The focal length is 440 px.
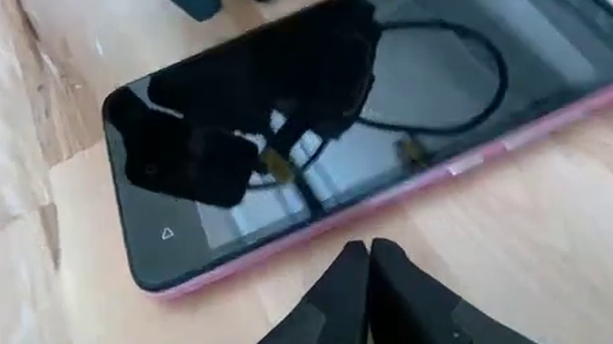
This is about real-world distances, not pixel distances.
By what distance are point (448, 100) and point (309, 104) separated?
0.042m

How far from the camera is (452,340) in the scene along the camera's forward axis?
0.194 ft

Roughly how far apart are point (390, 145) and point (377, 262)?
45mm

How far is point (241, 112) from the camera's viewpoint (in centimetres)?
14.0

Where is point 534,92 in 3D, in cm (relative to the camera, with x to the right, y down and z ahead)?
(6.6, -2.3, 12.3)

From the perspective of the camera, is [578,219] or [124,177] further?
[124,177]

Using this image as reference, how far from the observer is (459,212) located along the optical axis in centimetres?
11.7

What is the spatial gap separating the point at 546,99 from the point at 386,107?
4.5 cm

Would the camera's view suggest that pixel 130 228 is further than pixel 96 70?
No

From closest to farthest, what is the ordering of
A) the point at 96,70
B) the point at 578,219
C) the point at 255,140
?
the point at 578,219 < the point at 255,140 < the point at 96,70

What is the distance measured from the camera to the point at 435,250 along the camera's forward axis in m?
0.113

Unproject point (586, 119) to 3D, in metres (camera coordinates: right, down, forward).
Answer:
(0.081, -0.015, 0.123)

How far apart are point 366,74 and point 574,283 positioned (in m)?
0.082

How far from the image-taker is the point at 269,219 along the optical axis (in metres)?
0.121

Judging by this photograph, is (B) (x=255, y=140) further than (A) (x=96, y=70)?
No

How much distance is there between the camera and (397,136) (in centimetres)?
12.5

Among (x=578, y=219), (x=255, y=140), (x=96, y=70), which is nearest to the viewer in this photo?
(x=578, y=219)

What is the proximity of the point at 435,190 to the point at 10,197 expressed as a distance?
13.7 centimetres

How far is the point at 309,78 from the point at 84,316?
96 mm

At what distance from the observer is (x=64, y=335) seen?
0.124 metres

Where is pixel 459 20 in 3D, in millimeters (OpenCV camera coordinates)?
(49, -48, 139)

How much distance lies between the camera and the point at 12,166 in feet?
0.510

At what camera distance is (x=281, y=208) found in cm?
12.2
